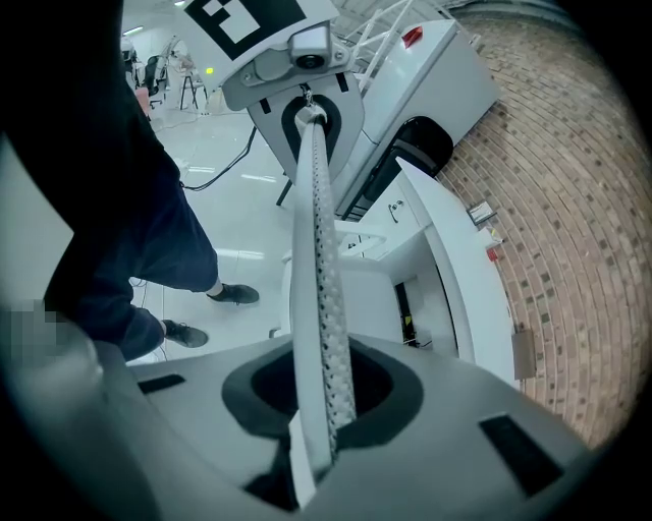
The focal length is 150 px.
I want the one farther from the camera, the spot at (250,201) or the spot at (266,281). The spot at (250,201).
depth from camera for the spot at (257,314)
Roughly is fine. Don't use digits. Seven hundred fifty millimetres.
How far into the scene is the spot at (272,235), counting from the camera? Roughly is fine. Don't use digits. Nine hundred eighty-five millimetres.
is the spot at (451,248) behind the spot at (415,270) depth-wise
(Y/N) N.
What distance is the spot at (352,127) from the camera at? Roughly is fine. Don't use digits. One hundred six millimetres.
